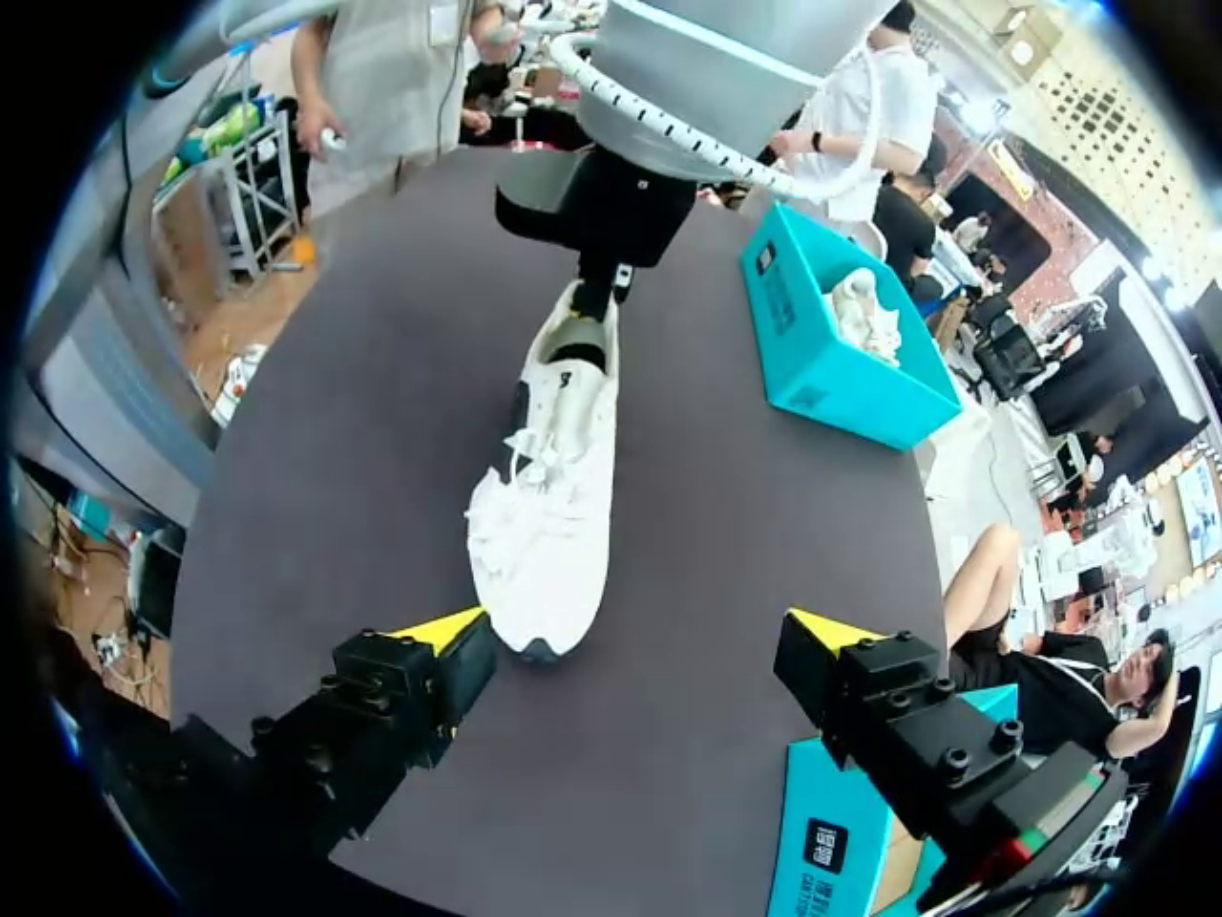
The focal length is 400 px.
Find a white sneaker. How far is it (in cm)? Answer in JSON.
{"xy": [541, 507], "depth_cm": 27.6}
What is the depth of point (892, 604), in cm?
43.5
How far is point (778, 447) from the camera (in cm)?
47.9
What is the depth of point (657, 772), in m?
0.278
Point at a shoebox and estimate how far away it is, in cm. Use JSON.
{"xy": [825, 381], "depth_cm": 45.0}
